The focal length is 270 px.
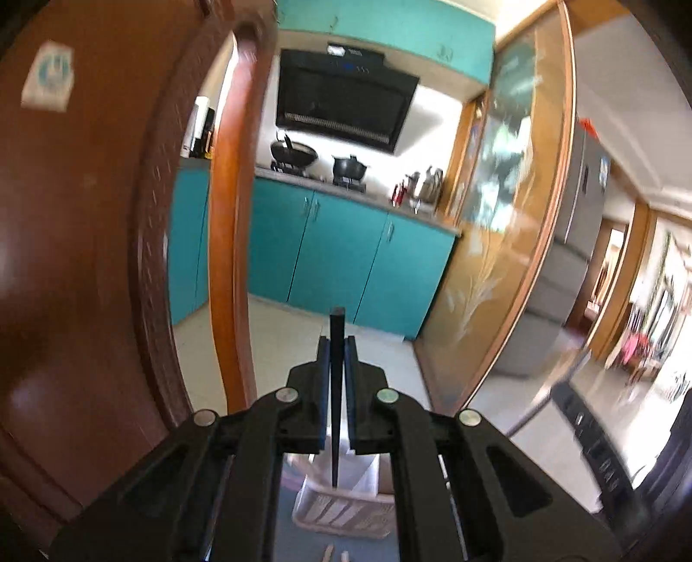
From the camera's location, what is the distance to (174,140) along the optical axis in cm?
12.1

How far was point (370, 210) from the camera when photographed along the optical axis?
139.5 cm

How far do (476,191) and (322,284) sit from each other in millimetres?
1064

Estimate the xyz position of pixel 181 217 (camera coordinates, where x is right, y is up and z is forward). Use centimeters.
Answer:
(-60.1, 24.7, 91.2)

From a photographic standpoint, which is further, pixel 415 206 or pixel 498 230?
pixel 415 206

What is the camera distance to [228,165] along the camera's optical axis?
194mm

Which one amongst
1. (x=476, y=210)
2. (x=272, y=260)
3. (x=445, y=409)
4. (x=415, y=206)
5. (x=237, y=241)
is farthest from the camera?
(x=415, y=206)

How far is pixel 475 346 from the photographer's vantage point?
0.968 meters

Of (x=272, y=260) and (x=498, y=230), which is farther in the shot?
(x=272, y=260)

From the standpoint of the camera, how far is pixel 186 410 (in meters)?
0.165

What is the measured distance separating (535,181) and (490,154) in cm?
54.3

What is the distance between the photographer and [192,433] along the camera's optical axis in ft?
0.198

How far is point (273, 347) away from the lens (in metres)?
1.275

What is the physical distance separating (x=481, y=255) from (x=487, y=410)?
855mm

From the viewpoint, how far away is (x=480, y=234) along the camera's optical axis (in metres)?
1.187

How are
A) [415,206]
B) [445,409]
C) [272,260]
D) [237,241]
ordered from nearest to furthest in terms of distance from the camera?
[237,241]
[445,409]
[272,260]
[415,206]

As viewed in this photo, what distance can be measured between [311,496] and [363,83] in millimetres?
1838

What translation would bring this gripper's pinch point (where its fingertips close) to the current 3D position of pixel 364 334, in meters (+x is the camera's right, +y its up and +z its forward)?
(0.190, -0.306, 1.501)

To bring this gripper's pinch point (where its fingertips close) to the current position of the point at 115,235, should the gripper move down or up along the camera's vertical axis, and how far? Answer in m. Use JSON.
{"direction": "up", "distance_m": 0.057}

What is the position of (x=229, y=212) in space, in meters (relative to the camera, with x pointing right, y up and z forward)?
(-0.088, 0.057, 0.207)

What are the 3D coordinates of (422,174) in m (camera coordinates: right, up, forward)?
(0.611, 0.725, 1.664)

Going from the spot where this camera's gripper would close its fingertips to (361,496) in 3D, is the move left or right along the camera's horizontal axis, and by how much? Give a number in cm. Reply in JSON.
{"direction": "right", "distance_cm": 2.4}

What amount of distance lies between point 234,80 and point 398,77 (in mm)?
1565

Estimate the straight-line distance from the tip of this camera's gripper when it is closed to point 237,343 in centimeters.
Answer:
15.9

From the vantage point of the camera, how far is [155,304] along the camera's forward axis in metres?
0.132

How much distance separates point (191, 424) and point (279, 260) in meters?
1.490

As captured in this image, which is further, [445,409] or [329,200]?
[329,200]
